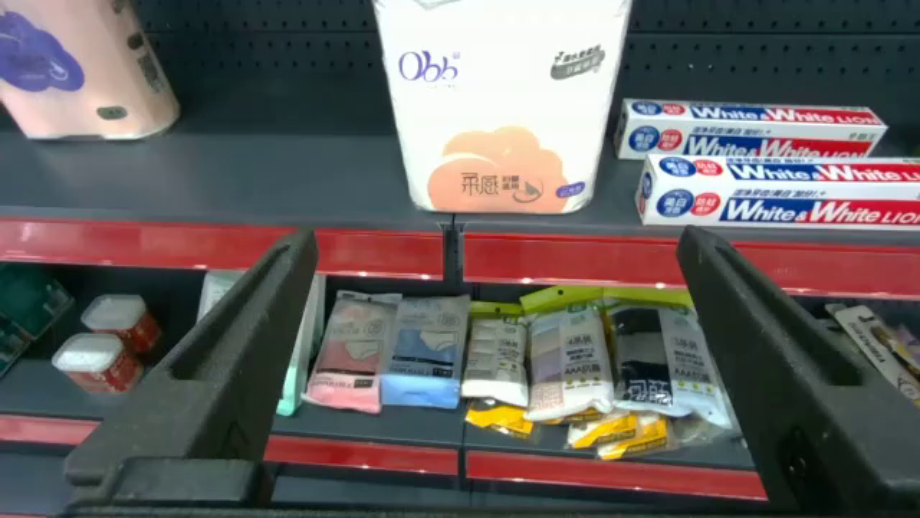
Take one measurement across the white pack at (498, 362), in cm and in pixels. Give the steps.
Real size: about 8.7 cm
Endpoints: (466, 362), (522, 362)
Size in pixels = 522 - 466 = 56 px
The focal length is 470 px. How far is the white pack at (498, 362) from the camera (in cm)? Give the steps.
Depth = focal length * real size / size in pixels = 470 * 8.7 / 56 = 73.0 cm
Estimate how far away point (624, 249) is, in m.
0.365
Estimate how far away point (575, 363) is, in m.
0.682
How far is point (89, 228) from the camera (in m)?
0.417
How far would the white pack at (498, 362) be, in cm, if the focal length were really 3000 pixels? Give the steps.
Depth = focal length * real size / size in pixels = 3000 * 8.7 / 56 = 466.1 cm
